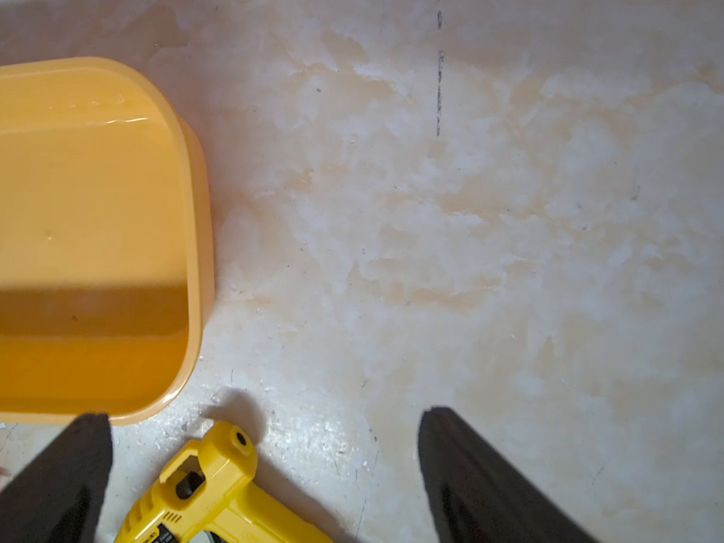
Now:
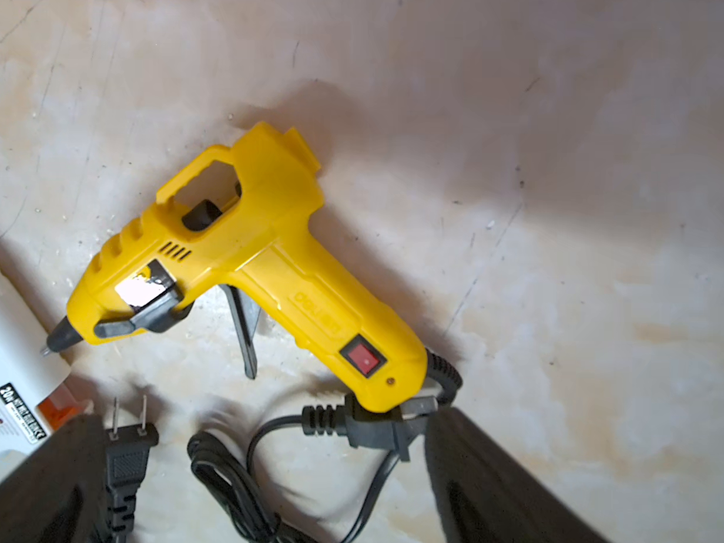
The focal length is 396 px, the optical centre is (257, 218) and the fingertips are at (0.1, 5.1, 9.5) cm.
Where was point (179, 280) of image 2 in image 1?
[176, 534]
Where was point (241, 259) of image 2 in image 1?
[211, 517]
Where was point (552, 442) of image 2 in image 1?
out of view
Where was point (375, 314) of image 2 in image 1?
[298, 539]
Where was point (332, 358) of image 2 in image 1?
out of view
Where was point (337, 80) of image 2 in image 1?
[257, 389]
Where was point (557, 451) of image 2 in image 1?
out of view
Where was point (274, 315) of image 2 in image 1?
out of view
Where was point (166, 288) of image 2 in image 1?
[169, 540]
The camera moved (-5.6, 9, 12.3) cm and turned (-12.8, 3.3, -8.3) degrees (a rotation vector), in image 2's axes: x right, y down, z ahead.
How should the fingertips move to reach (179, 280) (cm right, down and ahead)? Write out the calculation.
In image 1: (176, 534)
Lens distortion: small, but non-square pixels can throw off triangulation
Estimated depth ≈ 14.9 cm
Right of the camera = (x - centre x) · depth / focal length = (179 - 257) · 14.9 / 396 = -2.9 cm
Down from the camera = (y - centre y) · depth / focal length = (280 - 218) · 14.9 / 396 = 2.3 cm
Offset = (right, down, depth) - fingertips = (-2.9, 2.3, 14.9) - (0.1, 5.1, 9.5) = (-3.0, -2.8, 5.4) cm
Between the fingers? no
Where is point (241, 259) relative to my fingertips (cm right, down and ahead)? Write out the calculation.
In image 1: (211, 517)
Lens distortion: small, but non-square pixels can throw off triangulation
Estimated depth ≈ 14.7 cm
Right of the camera = (x - centre x) · depth / focal length = (241 - 257) · 14.7 / 396 = -0.6 cm
Down from the camera = (y - centre y) · depth / focal length = (259 - 218) · 14.7 / 396 = 1.5 cm
Offset = (right, down, depth) - fingertips = (-0.6, 1.5, 14.7) - (0.1, 5.1, 9.5) = (-0.7, -3.6, 5.2) cm
Between the fingers? no
